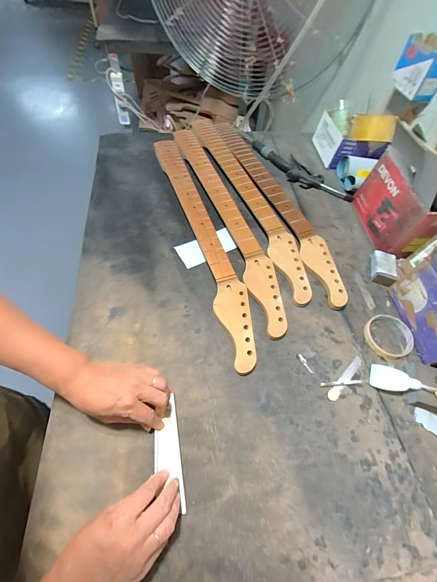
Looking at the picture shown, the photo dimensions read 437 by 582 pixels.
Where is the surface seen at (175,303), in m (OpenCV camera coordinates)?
(-0.085, 0.024, 0.533)

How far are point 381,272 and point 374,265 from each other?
0.078 ft

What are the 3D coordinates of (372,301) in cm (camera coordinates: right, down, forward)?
(31.9, 2.3, 56.4)

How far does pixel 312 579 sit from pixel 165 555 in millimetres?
188

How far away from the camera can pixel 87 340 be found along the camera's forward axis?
477 millimetres

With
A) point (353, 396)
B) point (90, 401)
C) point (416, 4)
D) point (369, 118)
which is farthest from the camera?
point (416, 4)

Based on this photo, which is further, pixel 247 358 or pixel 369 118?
pixel 369 118

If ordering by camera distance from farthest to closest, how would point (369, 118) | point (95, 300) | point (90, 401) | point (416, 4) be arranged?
point (416, 4), point (369, 118), point (95, 300), point (90, 401)

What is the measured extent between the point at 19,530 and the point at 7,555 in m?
0.04

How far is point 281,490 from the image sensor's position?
1.276 feet

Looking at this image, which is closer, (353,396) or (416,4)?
(353,396)

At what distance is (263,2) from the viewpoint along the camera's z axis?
0.84m

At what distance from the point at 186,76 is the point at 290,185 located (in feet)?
4.76

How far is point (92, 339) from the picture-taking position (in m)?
0.48

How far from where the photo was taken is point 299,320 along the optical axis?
1.754ft

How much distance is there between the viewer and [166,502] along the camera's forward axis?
1.102ft

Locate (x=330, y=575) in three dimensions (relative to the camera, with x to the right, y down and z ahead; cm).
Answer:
(14.3, 36.4, 34.7)

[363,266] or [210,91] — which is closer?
[363,266]

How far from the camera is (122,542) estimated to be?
0.970 ft

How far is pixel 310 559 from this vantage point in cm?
35.4

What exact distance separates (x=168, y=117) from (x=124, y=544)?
1.94 metres

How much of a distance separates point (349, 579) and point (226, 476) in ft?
0.62

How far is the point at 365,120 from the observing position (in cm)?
71.3
